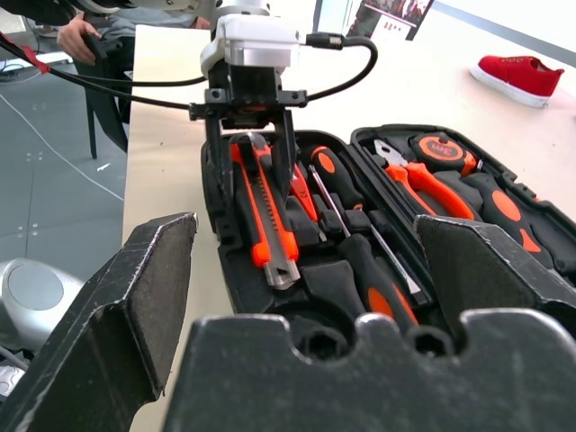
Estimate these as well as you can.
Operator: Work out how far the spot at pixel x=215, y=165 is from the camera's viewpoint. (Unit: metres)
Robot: 0.245 m
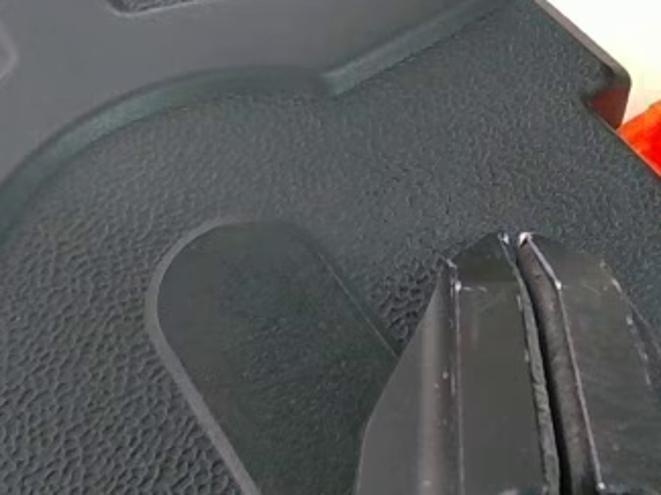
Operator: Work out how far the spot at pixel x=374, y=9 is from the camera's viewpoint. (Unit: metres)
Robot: 0.125 m
